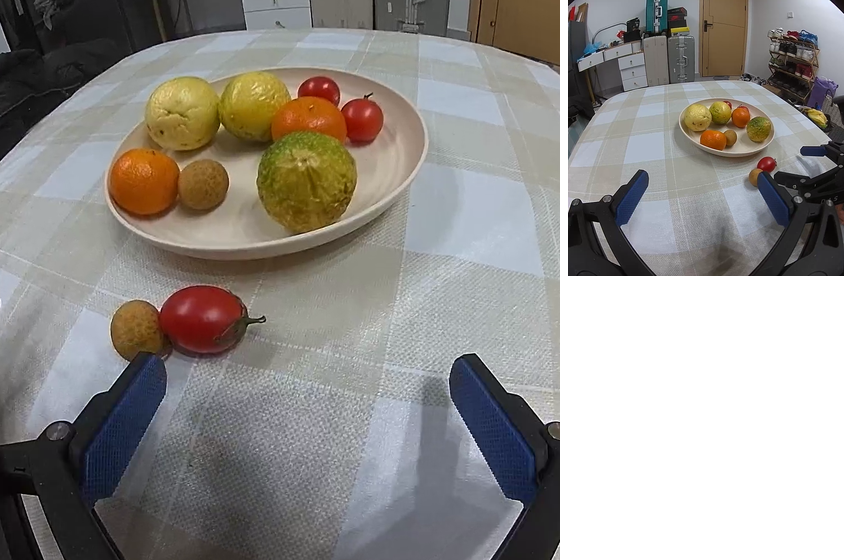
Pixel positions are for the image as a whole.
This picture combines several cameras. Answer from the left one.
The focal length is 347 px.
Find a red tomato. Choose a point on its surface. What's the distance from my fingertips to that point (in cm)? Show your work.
Where the fingertips would meet: pixel (309, 358), depth ≈ 12.9 cm
Red tomato: pixel (202, 320), depth ≈ 12.9 cm
Forward = object depth − fingertip depth = 12.9 − 12.9 = 0.0 cm
Right of the fingertips ≈ -4.2 cm
Down from the fingertips ≈ -1.4 cm
Distance = √(forward² + right² + down²) = √(0.0² + (-4.2)² + (-1.4)²) = 4.4 cm
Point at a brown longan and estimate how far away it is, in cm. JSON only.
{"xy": [137, 328], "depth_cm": 12.8}
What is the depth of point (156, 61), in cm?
41.6
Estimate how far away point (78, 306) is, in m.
0.16
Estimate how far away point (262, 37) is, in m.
0.42
